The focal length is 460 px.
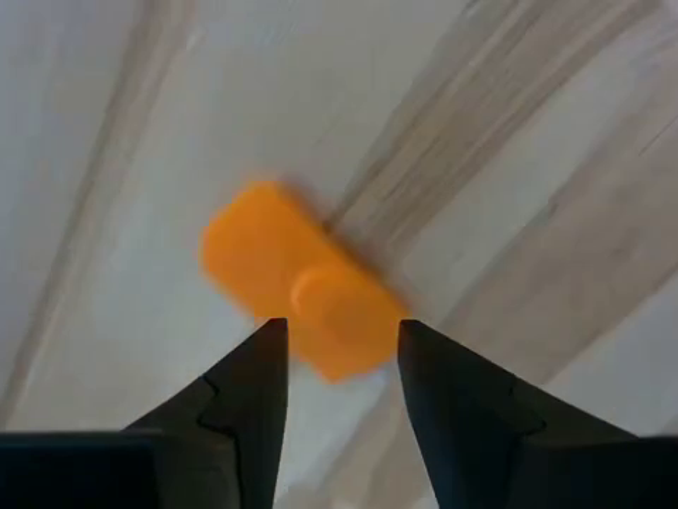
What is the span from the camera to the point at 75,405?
0.141 metres

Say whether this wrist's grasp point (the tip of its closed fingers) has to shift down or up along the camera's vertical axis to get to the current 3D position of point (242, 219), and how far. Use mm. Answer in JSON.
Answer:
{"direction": "up", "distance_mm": 29}

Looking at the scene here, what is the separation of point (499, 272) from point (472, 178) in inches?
1.09

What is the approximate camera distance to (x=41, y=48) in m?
0.092

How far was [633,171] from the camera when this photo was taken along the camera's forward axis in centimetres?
11.1

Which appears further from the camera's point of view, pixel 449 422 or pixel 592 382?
pixel 592 382

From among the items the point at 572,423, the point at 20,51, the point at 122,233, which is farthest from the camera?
the point at 122,233

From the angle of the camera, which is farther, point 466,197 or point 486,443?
point 466,197

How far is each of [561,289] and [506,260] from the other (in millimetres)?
18

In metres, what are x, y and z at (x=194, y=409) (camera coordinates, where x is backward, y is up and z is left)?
(-0.062, -0.022, 0.020)

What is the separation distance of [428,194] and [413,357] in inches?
1.54

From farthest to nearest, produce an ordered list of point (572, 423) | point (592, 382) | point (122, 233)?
point (592, 382) > point (122, 233) > point (572, 423)

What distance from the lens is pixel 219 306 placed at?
0.124 meters

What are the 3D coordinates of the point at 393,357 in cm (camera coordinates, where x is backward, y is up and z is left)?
(-13.2, -2.9, -1.5)

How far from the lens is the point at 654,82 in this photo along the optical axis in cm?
10.2

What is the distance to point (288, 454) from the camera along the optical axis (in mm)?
154

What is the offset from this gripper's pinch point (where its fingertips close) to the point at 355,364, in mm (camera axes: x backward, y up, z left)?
(-21, -11, -3)

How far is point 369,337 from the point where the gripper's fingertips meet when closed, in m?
0.018

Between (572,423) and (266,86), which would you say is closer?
(572,423)

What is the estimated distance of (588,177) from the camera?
11.1 cm

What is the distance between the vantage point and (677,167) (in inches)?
4.38

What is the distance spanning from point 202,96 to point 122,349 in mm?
79

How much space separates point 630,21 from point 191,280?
0.114 m

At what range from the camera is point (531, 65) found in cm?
9.9

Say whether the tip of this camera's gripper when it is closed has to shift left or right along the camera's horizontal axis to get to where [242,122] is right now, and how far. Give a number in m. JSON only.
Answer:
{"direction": "left", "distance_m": 0.023}

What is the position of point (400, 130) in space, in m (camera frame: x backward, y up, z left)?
(-0.104, 0.028, -0.014)

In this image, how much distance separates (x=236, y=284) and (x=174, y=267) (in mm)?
17
